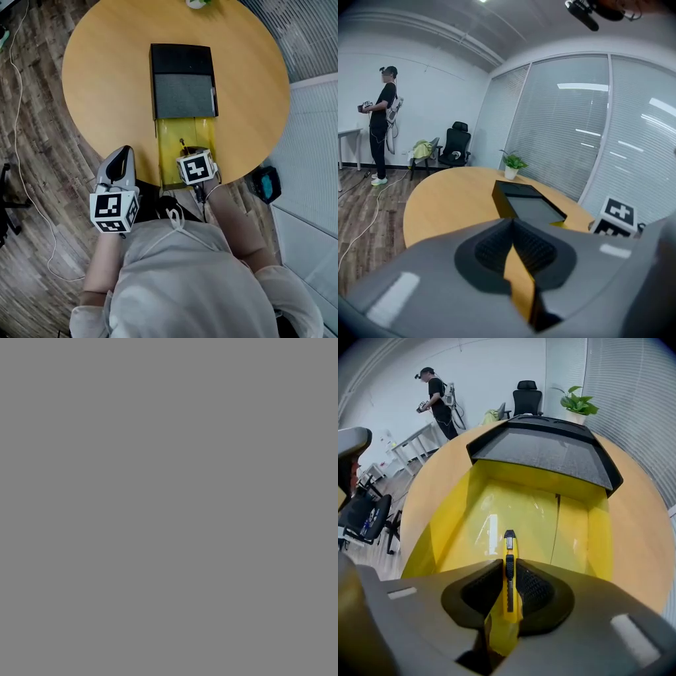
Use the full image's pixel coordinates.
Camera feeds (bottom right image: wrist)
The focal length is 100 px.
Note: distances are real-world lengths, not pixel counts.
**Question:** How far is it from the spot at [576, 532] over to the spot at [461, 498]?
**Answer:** Around 167 mm, point to point.

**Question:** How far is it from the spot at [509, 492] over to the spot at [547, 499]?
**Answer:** Around 61 mm, point to point.

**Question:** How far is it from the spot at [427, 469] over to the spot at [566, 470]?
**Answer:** Around 361 mm, point to point.

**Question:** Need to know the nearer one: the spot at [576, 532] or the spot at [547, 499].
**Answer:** The spot at [576, 532] is nearer the lens.

